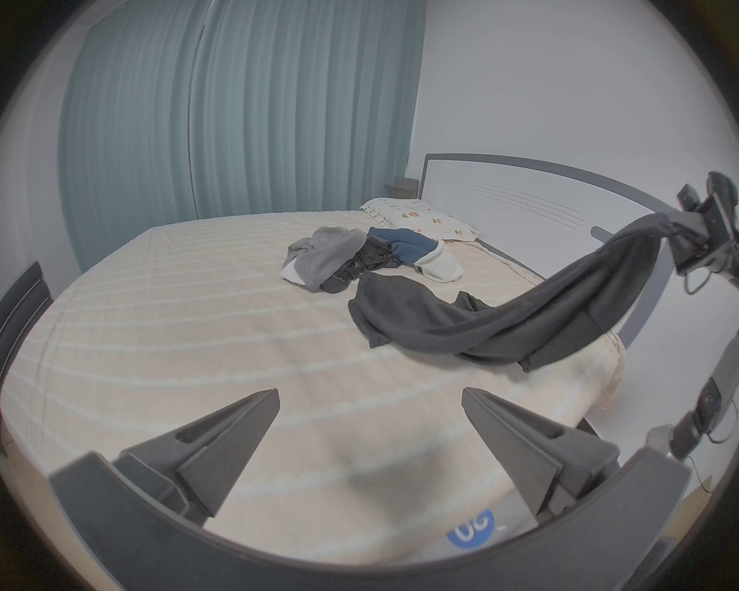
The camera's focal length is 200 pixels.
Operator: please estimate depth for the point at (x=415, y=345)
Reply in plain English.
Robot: The camera is separated from the point at (x=415, y=345) by 30 centimeters.
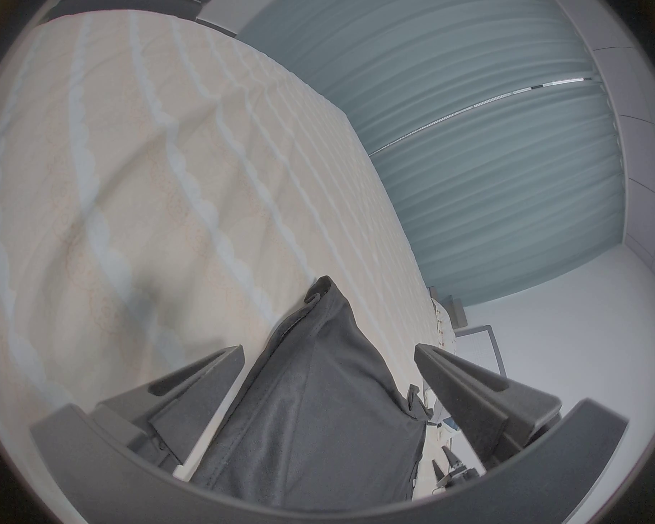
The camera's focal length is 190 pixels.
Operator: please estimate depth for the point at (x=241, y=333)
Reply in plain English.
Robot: The camera is separated from the point at (x=241, y=333) by 12 centimeters.
